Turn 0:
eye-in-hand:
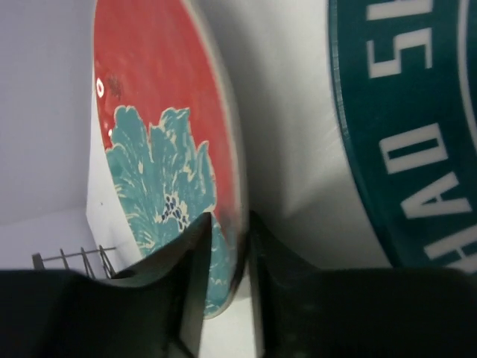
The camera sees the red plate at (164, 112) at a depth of 18.6 cm.
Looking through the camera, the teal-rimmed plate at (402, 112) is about 7.1 cm away.
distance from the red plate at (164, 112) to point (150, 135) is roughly 3.5 cm
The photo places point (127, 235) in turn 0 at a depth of 41.3 cm.
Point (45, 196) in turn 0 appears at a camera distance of 65.5 cm.
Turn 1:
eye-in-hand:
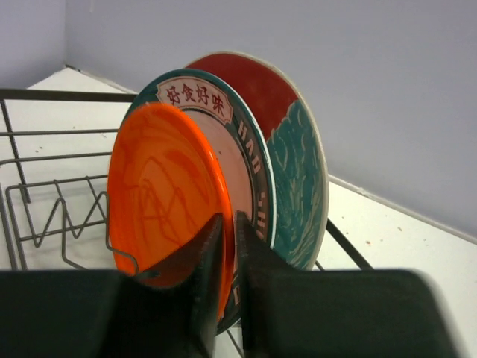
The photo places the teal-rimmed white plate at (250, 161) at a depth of 17.9 cm.
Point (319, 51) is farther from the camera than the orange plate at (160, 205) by 27.2 cm.
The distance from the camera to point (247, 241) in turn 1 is 10.3 cm.
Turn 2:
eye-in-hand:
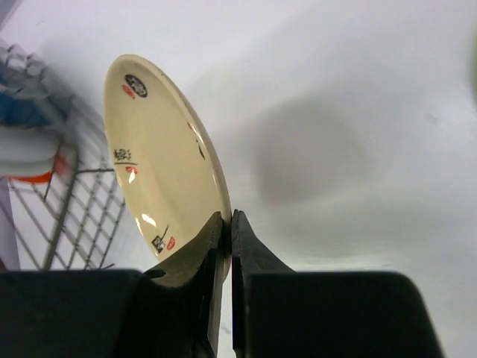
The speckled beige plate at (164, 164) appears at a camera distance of 20.8 cm.
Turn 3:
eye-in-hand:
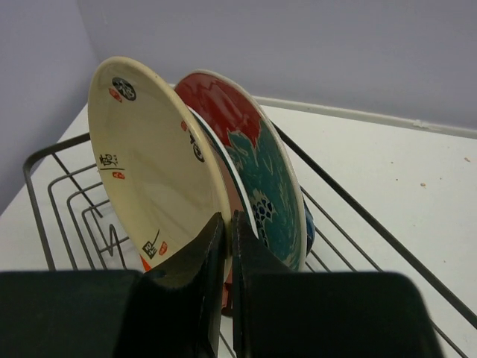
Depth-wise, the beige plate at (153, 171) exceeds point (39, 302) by 17.7 cm.
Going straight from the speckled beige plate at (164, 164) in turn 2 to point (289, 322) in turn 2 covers 18.9 cm.
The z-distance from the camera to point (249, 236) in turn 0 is 13.7 cm.
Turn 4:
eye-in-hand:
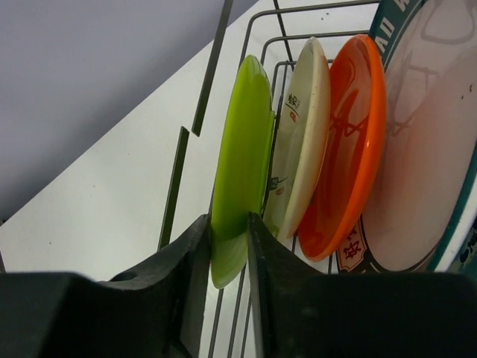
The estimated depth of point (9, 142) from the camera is 34.8 cm.
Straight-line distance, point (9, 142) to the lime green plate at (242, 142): 34.9 cm.
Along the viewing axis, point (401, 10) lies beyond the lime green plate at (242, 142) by 3.7 cm.
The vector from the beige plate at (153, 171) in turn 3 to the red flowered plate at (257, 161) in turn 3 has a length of 7.7 cm.
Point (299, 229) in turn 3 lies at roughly 19.3 cm from the camera.
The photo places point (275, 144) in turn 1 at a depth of 19.8 cm.
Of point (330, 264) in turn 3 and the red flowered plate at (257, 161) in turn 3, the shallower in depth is the red flowered plate at (257, 161) in turn 3.
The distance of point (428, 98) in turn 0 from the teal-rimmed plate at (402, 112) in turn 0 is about 0.6 cm.
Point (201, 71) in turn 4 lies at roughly 35.5 cm from the camera.
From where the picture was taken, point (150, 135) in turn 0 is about 21.5 cm away.
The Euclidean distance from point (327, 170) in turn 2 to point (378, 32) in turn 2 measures 11.1 cm.
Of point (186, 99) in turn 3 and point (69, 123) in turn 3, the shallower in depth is point (186, 99) in turn 3.
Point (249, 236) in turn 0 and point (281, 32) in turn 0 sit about 8.7 cm from each other.
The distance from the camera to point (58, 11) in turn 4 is 27.8 cm.
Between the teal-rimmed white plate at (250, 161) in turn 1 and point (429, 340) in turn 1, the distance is 15.3 cm.
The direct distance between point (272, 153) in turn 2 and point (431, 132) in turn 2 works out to 12.8 cm.
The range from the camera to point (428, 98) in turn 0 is 6.9 cm.
